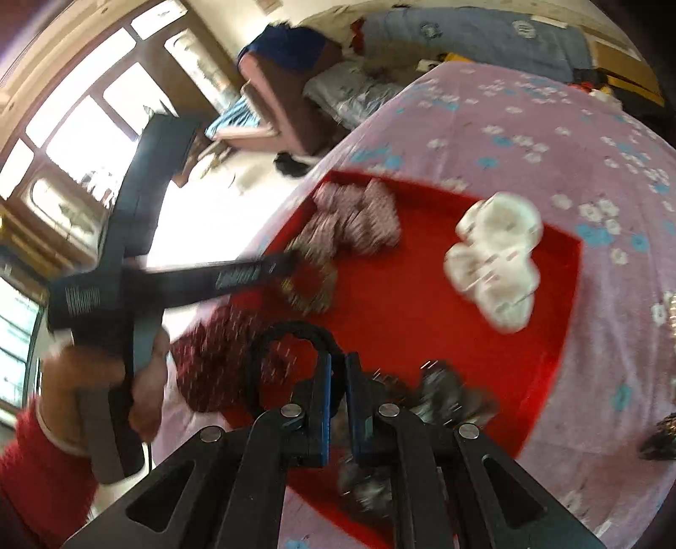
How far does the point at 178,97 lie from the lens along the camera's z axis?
2.014 metres

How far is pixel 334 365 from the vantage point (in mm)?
120

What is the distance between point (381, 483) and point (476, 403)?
0.214 feet

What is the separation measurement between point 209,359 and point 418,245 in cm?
18.2

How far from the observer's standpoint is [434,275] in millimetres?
183

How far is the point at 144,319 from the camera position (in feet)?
0.291

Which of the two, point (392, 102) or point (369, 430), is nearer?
point (369, 430)

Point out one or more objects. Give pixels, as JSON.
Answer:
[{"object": "black hair tie", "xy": [293, 330]}]

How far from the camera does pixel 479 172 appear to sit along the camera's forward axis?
21.2 cm

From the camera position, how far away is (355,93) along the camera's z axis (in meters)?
1.138

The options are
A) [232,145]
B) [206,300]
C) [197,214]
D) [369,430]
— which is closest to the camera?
[369,430]

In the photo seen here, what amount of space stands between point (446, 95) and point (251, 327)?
43.1cm

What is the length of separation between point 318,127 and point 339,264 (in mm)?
1732

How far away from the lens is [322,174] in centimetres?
28.4

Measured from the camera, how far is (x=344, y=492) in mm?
104

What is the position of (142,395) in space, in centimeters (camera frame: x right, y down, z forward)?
(-10.6, 5.7, 10.6)

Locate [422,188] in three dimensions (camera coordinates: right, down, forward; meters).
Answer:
(0.072, -0.084, 0.191)

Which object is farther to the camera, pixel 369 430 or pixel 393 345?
pixel 393 345
